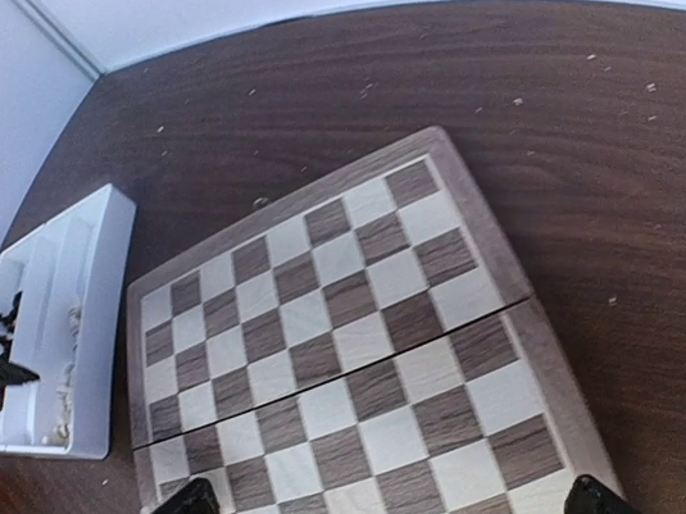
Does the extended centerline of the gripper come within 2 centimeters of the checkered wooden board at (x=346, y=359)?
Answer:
No.
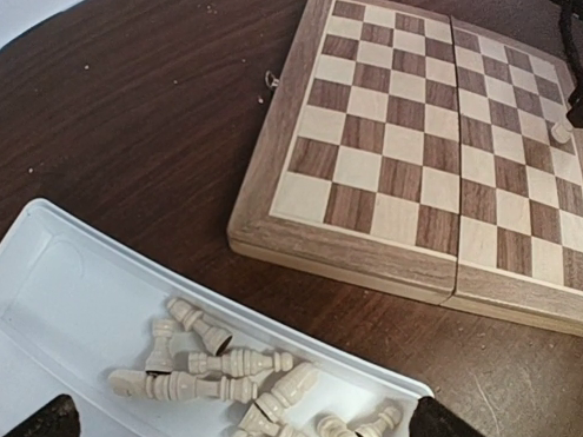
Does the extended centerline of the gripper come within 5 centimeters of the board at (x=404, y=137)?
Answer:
No.
